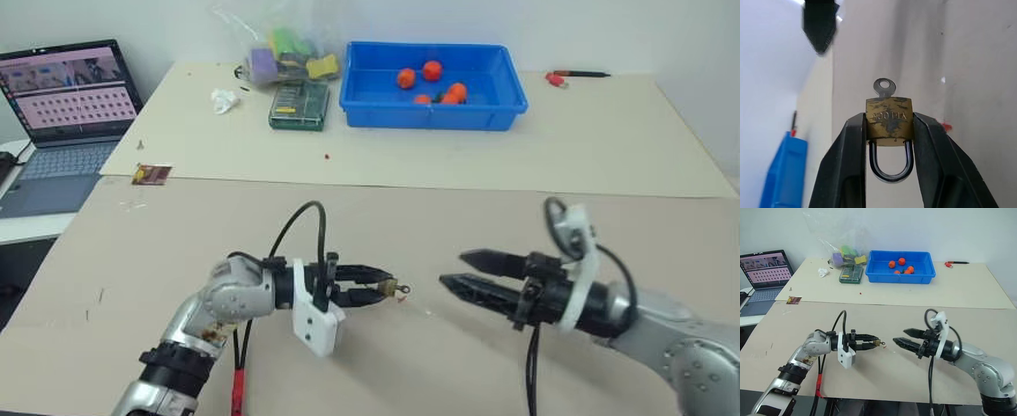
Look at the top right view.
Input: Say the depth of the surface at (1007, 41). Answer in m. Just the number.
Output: 0.138
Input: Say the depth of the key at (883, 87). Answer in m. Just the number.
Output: 0.109
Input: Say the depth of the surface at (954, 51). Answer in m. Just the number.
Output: 0.177
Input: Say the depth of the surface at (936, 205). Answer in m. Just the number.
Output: 0.065
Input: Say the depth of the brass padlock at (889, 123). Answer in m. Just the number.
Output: 0.090
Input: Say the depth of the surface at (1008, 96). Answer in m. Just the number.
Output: 0.127
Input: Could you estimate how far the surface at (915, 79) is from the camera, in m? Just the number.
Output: 0.214
